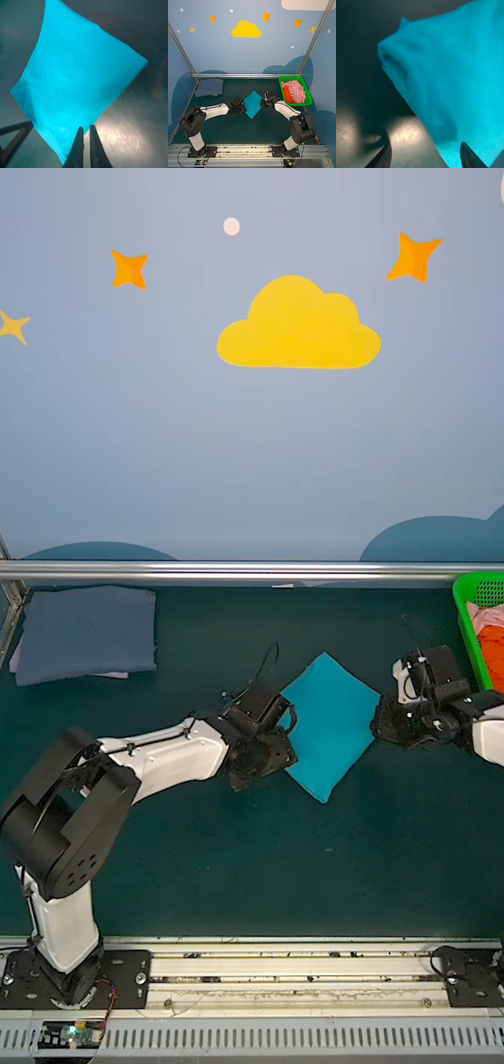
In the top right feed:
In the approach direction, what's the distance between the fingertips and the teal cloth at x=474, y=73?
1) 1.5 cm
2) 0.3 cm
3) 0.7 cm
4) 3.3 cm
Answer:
4
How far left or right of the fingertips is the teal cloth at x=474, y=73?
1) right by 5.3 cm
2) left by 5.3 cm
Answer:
1
